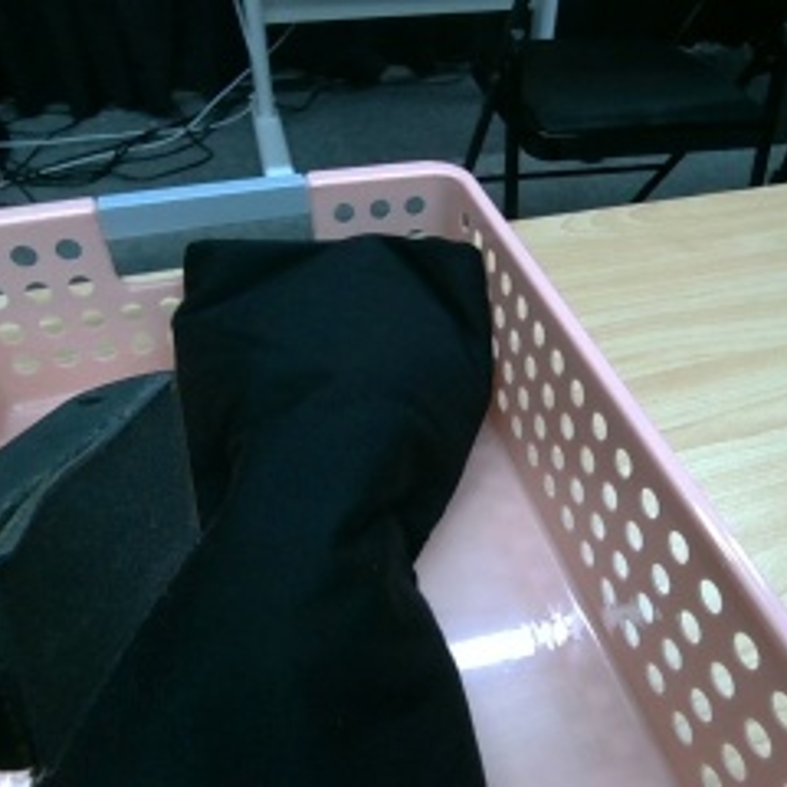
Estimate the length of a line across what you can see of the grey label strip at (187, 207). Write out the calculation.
Actual size ≈ 7.8 cm
Edges: (99, 219), (307, 193)
Size in the image = √((307 - 99)² + (219 - 193)²) = 210 px
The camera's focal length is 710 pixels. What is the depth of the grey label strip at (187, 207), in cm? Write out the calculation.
Distance from the camera = focal length × actual size / size in the image = 710 × 7.8 / 210 = 26.4 cm
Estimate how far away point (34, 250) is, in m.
0.277
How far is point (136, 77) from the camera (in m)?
1.860
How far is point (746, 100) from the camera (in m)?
1.083
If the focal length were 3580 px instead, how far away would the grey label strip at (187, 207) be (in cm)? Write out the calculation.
Distance from the camera = focal length × actual size / size in the image = 3580 × 7.8 / 210 = 133.0 cm
